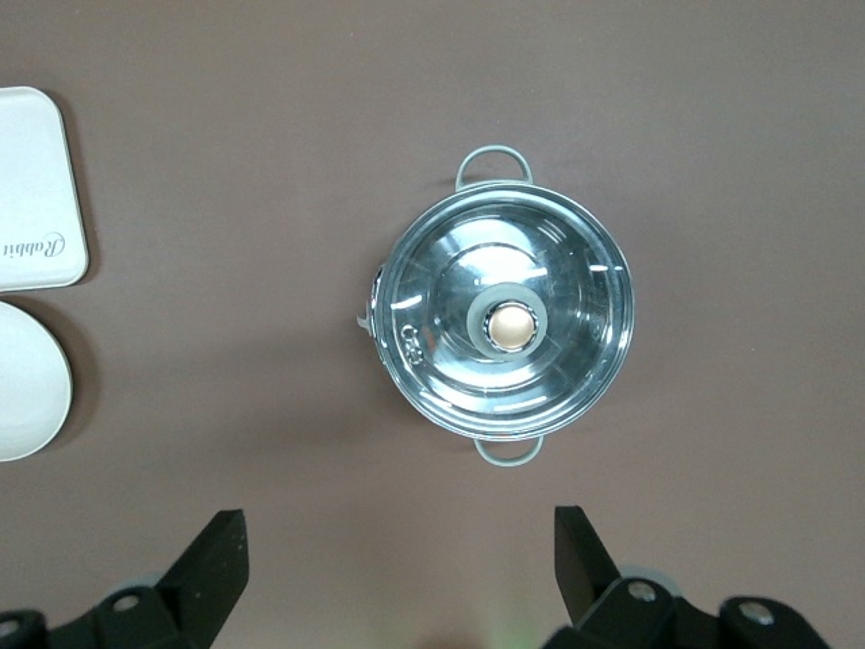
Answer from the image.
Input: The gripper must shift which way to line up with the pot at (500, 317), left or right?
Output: right
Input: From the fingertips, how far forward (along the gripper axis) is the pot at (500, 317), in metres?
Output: 0.274 metres
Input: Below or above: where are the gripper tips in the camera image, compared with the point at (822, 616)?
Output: above
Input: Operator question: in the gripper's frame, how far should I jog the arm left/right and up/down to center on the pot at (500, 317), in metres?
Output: right 0.067 metres, then up 0.036 metres
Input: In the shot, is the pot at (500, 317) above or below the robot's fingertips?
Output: above
